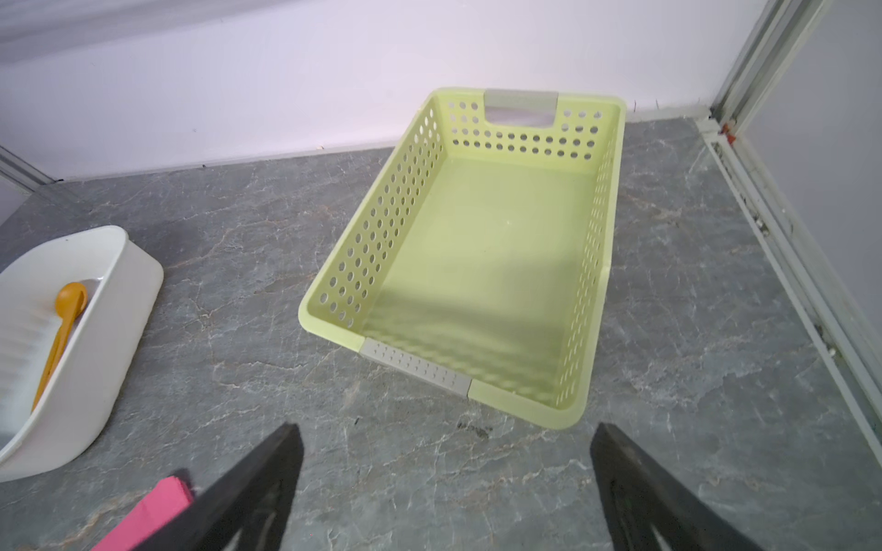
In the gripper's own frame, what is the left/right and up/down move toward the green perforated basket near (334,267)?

0.091 m left, then 0.030 m down

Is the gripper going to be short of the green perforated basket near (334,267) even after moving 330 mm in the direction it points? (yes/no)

No

